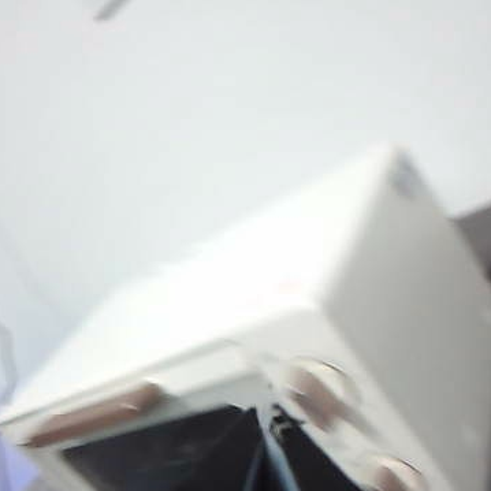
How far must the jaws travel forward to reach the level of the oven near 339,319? 179 mm along the approach axis.
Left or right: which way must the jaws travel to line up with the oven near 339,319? Looks like right.
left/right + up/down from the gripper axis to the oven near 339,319 Shift 38 mm to the right and 51 mm down.
